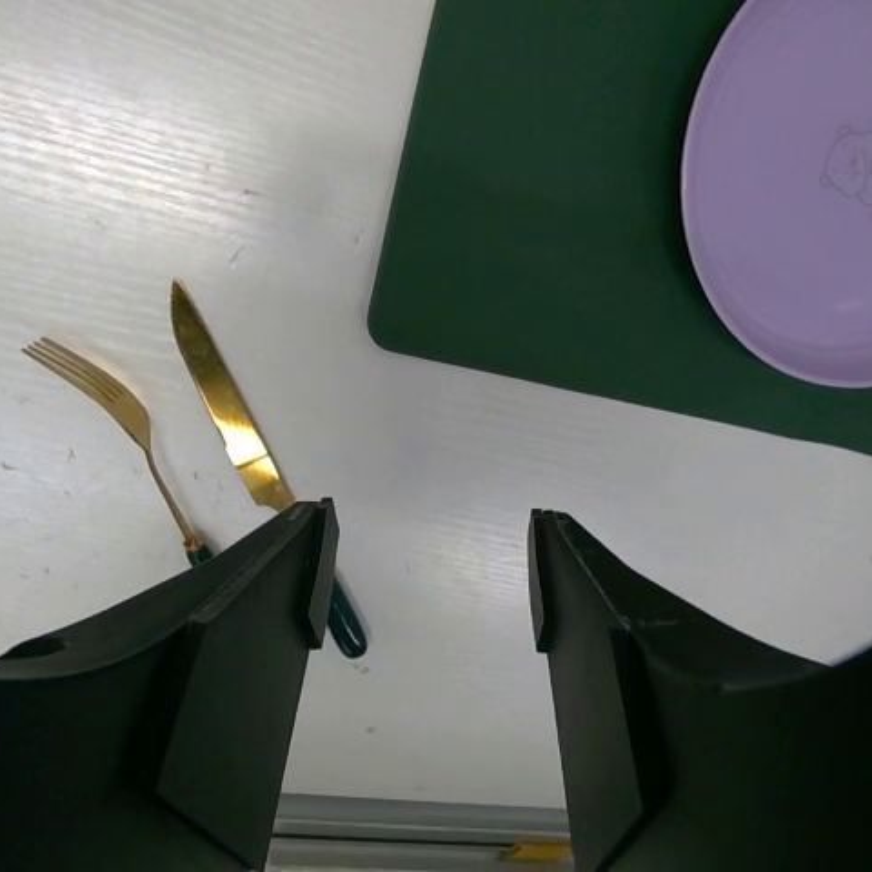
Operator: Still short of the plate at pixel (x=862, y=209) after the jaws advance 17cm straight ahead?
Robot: yep
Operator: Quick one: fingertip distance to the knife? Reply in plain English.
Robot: Close to 19cm.
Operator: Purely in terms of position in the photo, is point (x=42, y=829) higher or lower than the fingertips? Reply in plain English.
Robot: In the photo, point (x=42, y=829) appears lower than the fingertips.
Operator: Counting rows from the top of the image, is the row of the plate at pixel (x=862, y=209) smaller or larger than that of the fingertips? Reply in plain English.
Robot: The row number is smaller for the plate at pixel (x=862, y=209).
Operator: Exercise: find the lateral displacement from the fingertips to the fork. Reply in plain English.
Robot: Around 15cm left.
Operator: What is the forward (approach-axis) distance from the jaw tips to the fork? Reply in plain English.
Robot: Roughly 12cm ahead of the tips.
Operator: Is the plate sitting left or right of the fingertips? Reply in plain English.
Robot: I'd say right.
